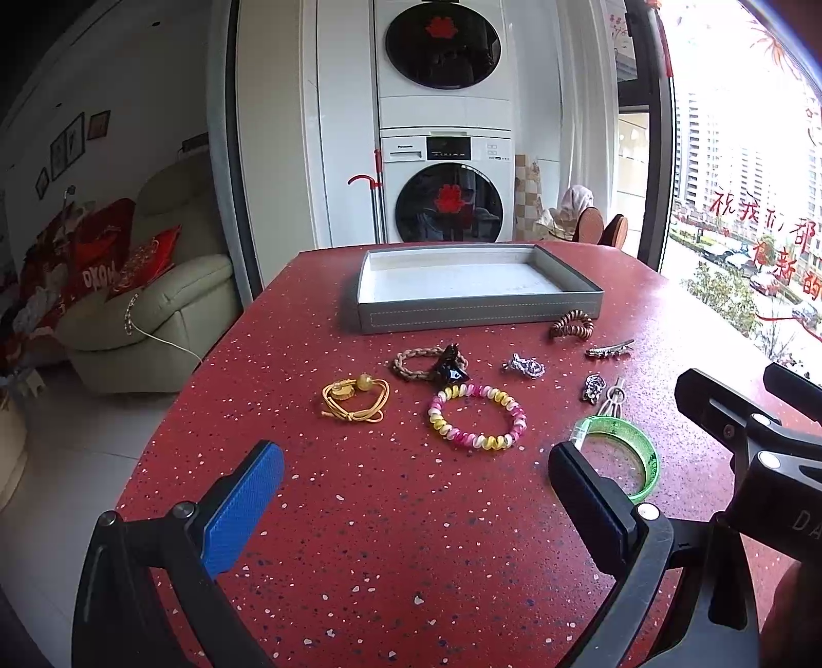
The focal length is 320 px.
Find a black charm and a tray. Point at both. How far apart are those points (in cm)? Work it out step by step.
Black charm: at (446, 372), depth: about 25.5 cm
Tray: at (441, 286), depth: about 43.6 cm
Difference in the image plane: about 10.8 cm
Depth difference = 43.6 - 25.5 = 18.1 cm
Total distance = sqrt(difference in the image plane^2 + depth difference^2) = sqrt(10.8^2 + 18.1^2) = 21.1 cm
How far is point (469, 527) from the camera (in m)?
0.158
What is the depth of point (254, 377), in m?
0.286
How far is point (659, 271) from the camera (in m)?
1.029
